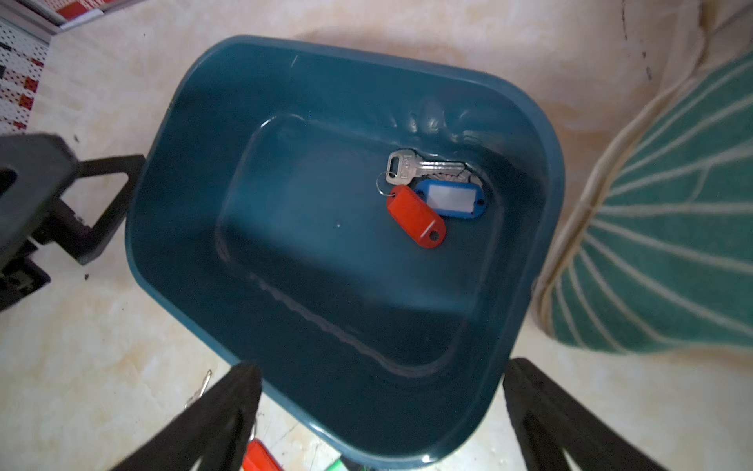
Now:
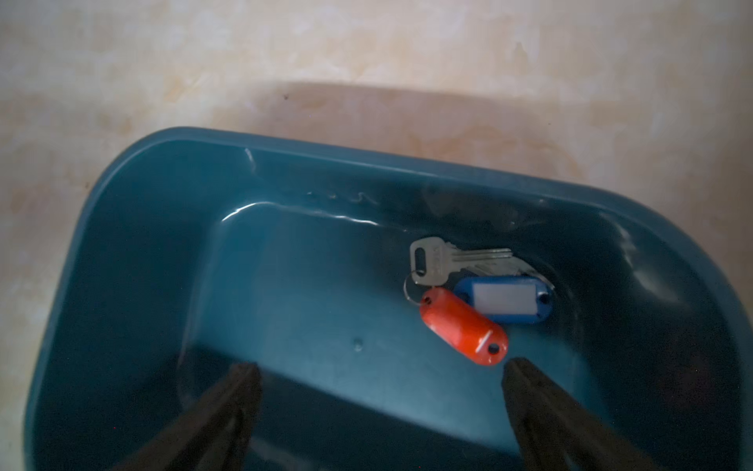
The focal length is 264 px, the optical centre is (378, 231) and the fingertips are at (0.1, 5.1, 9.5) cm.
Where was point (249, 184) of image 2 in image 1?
[285, 95]
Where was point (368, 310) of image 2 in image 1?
[350, 201]
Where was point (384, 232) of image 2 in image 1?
[373, 144]
